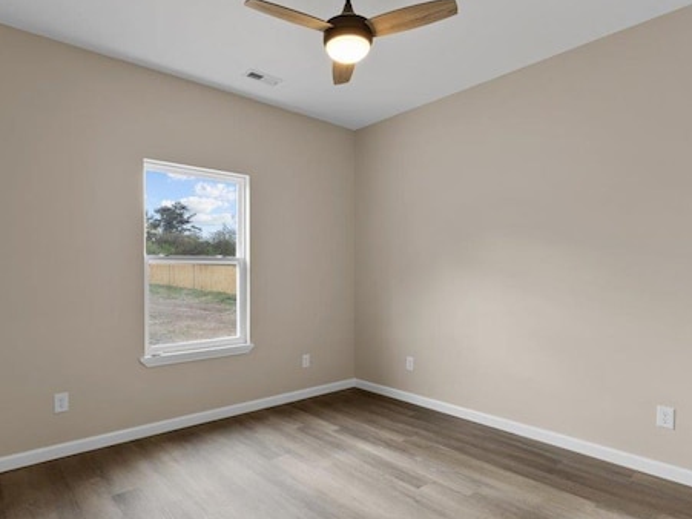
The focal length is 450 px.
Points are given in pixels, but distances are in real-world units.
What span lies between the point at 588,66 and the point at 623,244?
48.6 inches

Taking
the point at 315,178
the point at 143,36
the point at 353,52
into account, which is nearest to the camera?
the point at 353,52

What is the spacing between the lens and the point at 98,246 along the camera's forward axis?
310cm

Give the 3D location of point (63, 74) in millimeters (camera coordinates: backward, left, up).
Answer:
(-2978, 1908, 1244)

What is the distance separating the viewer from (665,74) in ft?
9.15

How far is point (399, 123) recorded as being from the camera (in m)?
4.41

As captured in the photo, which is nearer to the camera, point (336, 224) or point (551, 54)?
point (551, 54)

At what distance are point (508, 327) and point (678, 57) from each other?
2.02m

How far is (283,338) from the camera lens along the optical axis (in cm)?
421

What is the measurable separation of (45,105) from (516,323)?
3671 mm

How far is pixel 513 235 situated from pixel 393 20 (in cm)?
192

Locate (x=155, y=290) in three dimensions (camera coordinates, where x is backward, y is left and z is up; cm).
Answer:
(-343, 149, -25)

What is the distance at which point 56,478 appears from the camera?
2.59 metres

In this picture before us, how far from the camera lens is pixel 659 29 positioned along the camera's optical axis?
2807 mm

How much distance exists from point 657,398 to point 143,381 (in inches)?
137

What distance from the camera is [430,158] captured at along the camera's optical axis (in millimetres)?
4132

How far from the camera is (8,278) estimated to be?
2720mm

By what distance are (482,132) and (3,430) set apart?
4.02 metres

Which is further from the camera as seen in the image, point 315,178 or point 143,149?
point 315,178

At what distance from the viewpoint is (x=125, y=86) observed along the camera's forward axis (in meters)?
3.25

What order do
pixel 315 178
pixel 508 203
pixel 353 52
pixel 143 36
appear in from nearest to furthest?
pixel 353 52 < pixel 143 36 < pixel 508 203 < pixel 315 178

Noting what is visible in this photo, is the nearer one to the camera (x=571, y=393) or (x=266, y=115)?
(x=571, y=393)

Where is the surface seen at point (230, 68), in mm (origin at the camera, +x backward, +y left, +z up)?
(-3416, 884, 1454)
